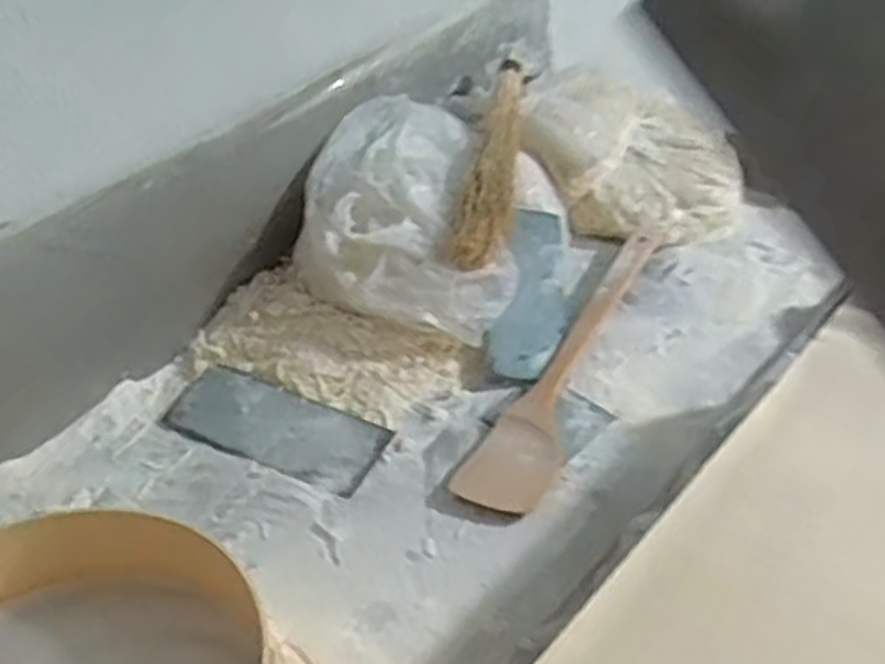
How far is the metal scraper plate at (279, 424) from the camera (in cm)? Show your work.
Opposite edges: (180, 393), (371, 468)
Actual size across the view ≈ 17.5 cm
Size in pixels = √((371 - 180)² + (468 - 393)²) = 205 px
Focal length ≈ 940 px
Depth = focal length × actual size / size in pixels = 940 × 17.5 / 205 = 80.2 cm
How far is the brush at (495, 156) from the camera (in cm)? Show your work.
Opposite edges: (519, 64), (458, 268)
Actual size across the view ≈ 20.9 cm
Size in pixels = √((519 - 458)² + (268 - 64)²) = 213 px
Depth = focal length × actual size / size in pixels = 940 × 20.9 / 213 = 92.2 cm
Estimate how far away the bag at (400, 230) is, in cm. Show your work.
Opposite edges: (346, 115), (568, 238)
Actual size across the view ≈ 24.3 cm
Size in pixels = √((568 - 346)² + (238 - 115)²) = 254 px
Depth = focal length × actual size / size in pixels = 940 × 24.3 / 254 = 89.9 cm
